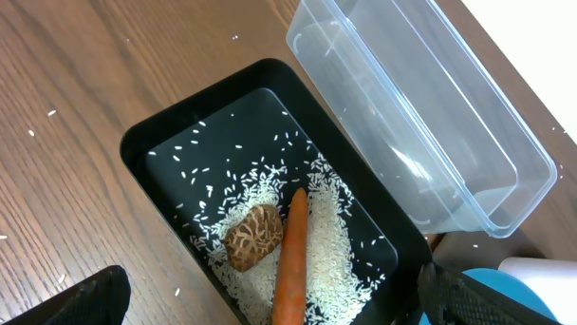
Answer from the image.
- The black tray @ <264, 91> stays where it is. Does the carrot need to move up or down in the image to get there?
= up
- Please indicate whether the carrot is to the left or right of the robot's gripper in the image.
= right
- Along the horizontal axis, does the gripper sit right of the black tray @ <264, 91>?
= Yep.
